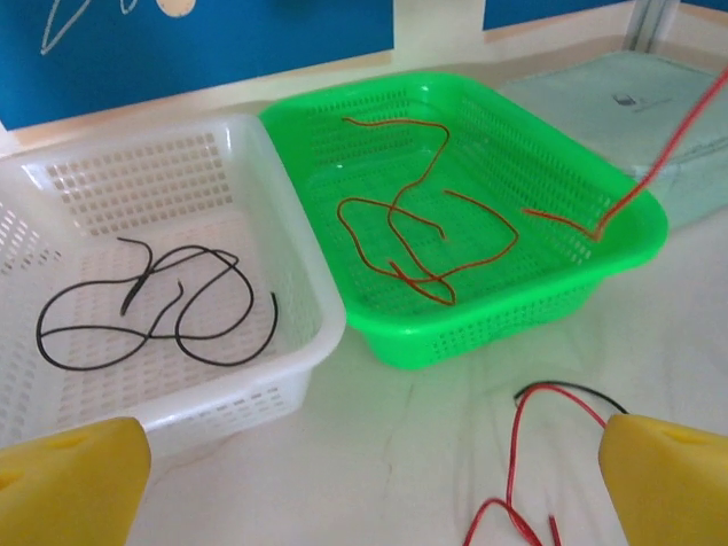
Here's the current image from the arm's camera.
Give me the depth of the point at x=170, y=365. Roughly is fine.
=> It's about 36 cm away.
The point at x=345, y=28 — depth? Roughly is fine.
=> Somewhere near 50 cm.
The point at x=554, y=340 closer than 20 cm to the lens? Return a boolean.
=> False
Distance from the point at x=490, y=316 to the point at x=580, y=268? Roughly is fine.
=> About 7 cm.
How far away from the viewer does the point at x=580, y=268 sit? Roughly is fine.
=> 29 cm or so.
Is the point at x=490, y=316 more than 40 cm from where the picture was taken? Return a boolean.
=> False
